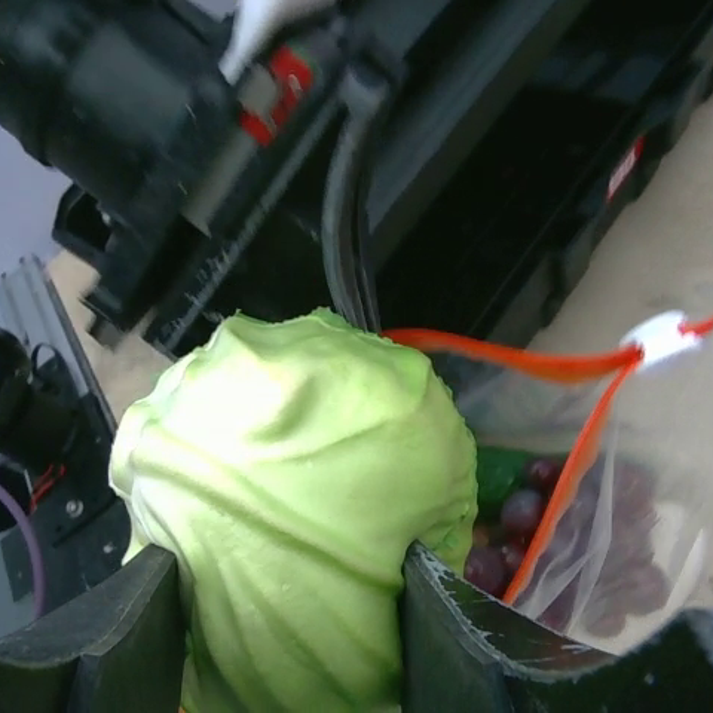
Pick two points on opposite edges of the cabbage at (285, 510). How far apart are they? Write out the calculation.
Physical size ≈ 7.5 cm
Edge pixels: (129, 510), (476, 510)
Size in pixels = 476 - 129 = 347 px
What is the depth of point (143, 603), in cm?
9.0
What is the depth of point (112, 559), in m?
0.499
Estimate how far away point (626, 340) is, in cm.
40.9
